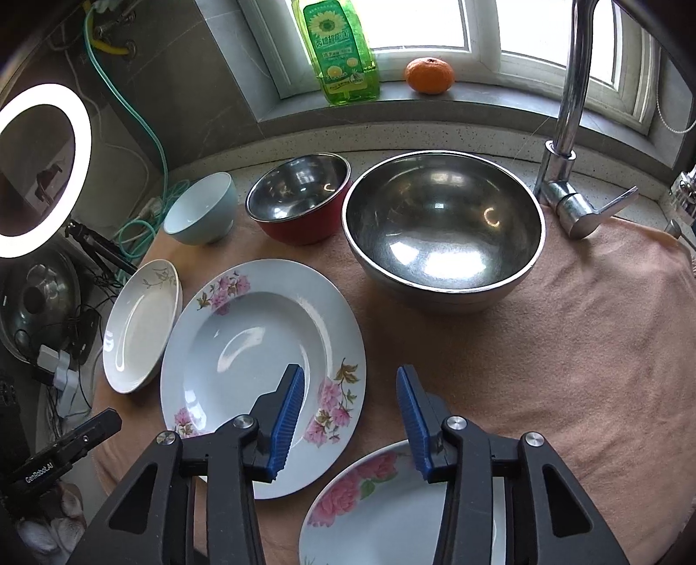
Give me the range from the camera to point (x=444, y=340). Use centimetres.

About 19 cm.

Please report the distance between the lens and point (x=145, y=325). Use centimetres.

About 28 cm.

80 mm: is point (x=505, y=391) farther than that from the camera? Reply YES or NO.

YES.

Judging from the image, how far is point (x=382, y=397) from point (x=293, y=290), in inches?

About 4 in.

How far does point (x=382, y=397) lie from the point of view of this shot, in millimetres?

About 184 mm.

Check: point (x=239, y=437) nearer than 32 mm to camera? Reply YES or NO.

NO.

